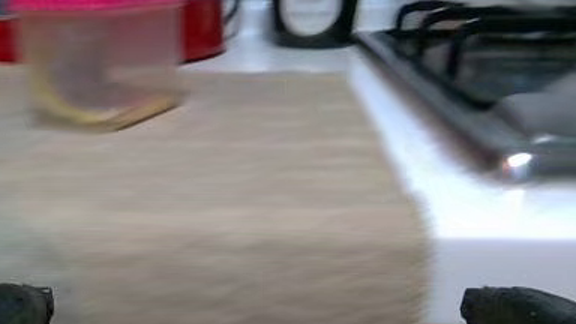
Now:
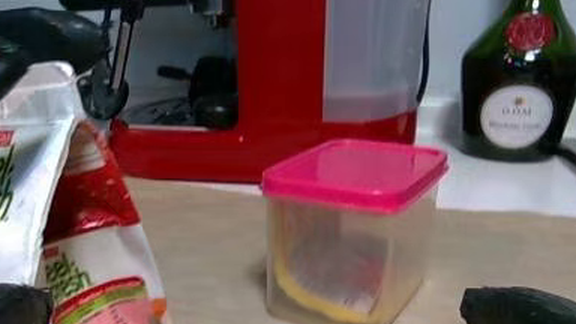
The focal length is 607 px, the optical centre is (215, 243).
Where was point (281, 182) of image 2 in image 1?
[24, 1]
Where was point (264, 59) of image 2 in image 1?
out of view
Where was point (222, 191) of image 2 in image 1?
hidden
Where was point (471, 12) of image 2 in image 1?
out of view
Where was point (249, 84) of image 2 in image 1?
out of view
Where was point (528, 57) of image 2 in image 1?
out of view
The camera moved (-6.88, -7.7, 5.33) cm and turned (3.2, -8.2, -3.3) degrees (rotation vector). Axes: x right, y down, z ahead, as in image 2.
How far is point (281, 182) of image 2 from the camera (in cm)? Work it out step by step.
Same point in image 1: (24, 1)
Lens distortion: small
Corrected for the turn = (24, 1) rotated by (-3.2, 8.2, 3.3) degrees = (131, 39)
Disparity in x = 131 - 281 = -150 px
Pixels from centre = 131 - 215 = -84 px
Depth = (focal length * move right - pixels from centre * move ahead) / disparity = (607 * (-6.88) - (-84) * 5.33) / (-150) = (-4176.16 - (-447.72)) / (-150) = -3728.44 / (-150) = 24.9 cm
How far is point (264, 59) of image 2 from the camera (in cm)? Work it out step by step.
Same point in image 1: out of view, so can't triangulate
Depth: about 44.9 cm
